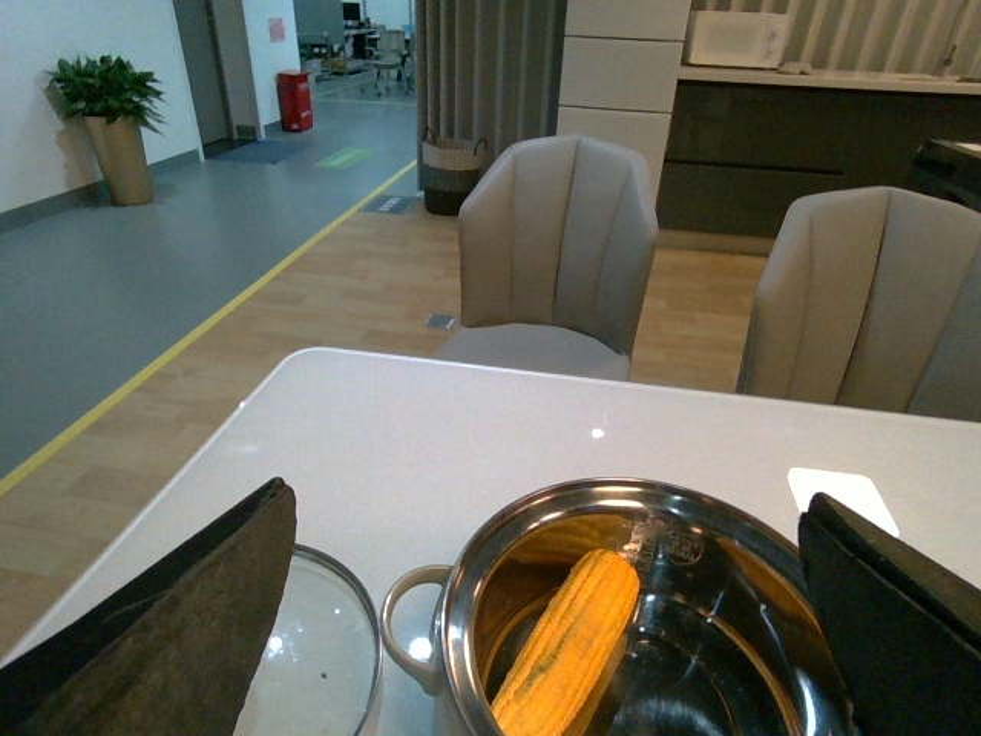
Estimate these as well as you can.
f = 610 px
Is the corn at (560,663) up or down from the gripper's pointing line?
down
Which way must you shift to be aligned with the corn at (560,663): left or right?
right
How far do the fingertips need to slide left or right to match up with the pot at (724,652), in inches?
right: 5.8 inches
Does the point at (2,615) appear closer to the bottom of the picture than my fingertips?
yes
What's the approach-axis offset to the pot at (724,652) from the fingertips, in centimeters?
17.9 centimeters
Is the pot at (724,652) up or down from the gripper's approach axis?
down
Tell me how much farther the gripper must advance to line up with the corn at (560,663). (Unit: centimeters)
14.9 centimeters
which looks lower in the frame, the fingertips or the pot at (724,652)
the pot at (724,652)
